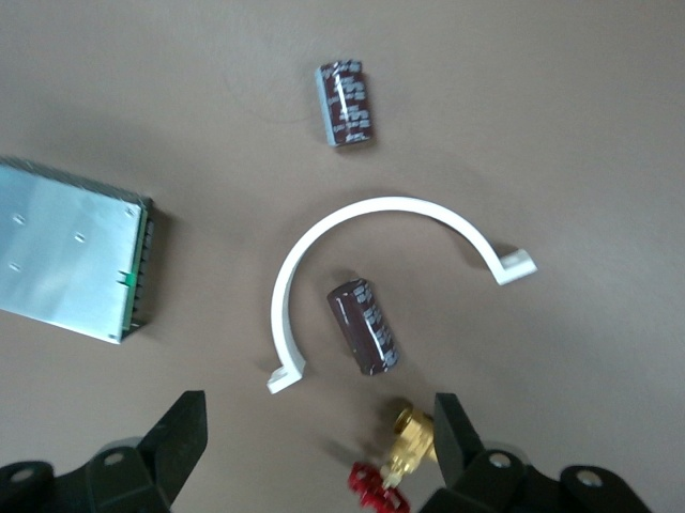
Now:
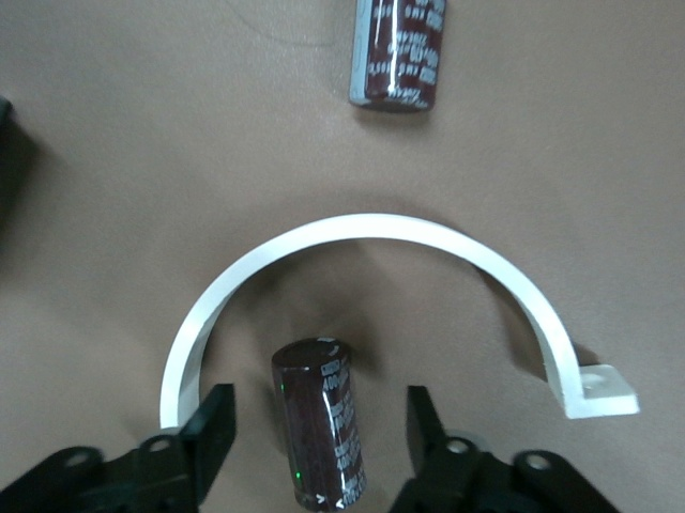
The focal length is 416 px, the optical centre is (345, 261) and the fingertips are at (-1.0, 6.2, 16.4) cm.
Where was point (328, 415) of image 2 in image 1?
[364, 316]
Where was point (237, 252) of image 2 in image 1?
[292, 243]
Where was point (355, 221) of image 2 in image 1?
[353, 207]
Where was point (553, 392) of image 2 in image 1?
[491, 274]
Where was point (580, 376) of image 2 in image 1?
[499, 259]
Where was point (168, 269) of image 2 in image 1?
[256, 264]
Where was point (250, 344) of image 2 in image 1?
[313, 295]
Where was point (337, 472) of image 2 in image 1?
[379, 348]
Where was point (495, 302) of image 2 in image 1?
[446, 233]
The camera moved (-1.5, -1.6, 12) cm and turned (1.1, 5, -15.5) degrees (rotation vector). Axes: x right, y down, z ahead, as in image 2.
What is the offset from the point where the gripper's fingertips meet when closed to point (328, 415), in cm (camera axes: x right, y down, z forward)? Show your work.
Match in image 1: (364, 316)
Lens distortion: small
With the camera's turn undone = (364, 316) rotated by (-1.1, -5, 15.5) degrees = (312, 322)
Shift in y = 322 - 415 = -93 px
Pixels from centre = 322 - 261 = 61 px
Depth = (focal length · move down - pixels from centre · move ahead) / shift = (416 · (-1.6) - 61 · 12) / (-93) = (-665.6 - 732) / (-93) = -1397.6 / (-93) = 15.0 cm
Right of the camera = (x - centre x) · depth / focal length = (328 - 345) · 15.0 / 416 = -0.6 cm
Down from the camera = (y - centre y) · depth / focal length = (415 - 261) · 15.0 / 416 = 5.6 cm
Offset = (right, down, depth) - fingertips = (-0.6, 5.6, 15.0) - (-1.0, 6.2, 16.4) = (0.4, -0.6, -1.4) cm
Between the fingers? yes
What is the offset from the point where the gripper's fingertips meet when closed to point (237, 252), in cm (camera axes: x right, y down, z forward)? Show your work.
Match in image 1: (292, 243)
Lens distortion: small
With the camera's turn undone = (292, 243) rotated by (-1.1, -5, 15.5) degrees = (261, 232)
Shift in x = 261 - 237 = 24 px
Pixels from centre = 261 - 345 = -84 px
Depth = (focal length · move right - pixels from centre · move ahead) / shift = (416 · (-1.5) - (-84) · 12) / 24 = (-624 - (-1008)) / 24 = 384 / 24 = 16.0 cm
Right of the camera = (x - centre x) · depth / focal length = (237 - 345) · 16.0 / 416 = -4.2 cm
Down from the camera = (y - centre y) · depth / focal length = (252 - 261) · 16.0 / 416 = -0.3 cm
Offset = (right, down, depth) - fingertips = (-4.2, -0.3, 16.0) - (-1.0, 6.2, 16.4) = (-3.2, -6.5, -0.4) cm
Between the fingers? no
